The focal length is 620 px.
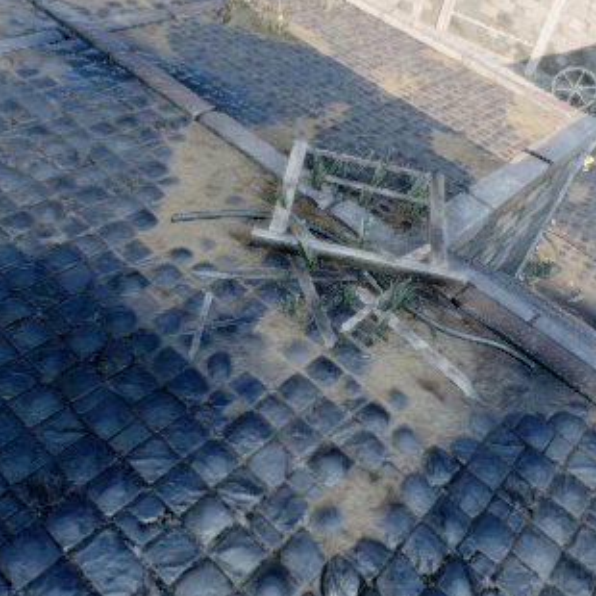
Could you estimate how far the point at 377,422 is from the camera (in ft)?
13.6

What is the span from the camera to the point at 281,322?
15.1 feet

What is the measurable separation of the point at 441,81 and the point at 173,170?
409cm

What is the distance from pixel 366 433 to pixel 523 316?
1.86m

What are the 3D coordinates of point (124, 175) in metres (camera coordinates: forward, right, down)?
(5.51, -1.49, -1.08)

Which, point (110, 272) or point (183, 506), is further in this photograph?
point (110, 272)

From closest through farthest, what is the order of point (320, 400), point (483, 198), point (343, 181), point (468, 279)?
point (320, 400) → point (468, 279) → point (343, 181) → point (483, 198)

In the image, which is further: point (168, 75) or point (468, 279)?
point (168, 75)

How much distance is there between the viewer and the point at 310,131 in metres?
6.53

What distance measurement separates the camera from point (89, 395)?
400 centimetres

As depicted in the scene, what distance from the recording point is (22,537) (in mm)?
3385

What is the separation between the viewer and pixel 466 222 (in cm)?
581

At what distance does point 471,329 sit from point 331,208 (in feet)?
5.49

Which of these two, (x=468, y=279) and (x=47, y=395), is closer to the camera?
(x=47, y=395)

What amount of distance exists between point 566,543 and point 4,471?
3.30 m

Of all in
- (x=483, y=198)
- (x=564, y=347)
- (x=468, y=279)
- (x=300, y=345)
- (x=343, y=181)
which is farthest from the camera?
(x=483, y=198)

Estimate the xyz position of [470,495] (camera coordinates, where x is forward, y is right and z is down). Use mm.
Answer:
(3856, 1102, 1238)

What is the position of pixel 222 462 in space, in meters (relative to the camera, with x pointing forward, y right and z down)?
(3.80, -0.43, 0.98)

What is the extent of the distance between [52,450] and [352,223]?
297cm

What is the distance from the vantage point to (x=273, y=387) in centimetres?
421

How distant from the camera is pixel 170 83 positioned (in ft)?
21.6

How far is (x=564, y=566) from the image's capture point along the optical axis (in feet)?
11.9

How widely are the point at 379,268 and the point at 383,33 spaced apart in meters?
5.11
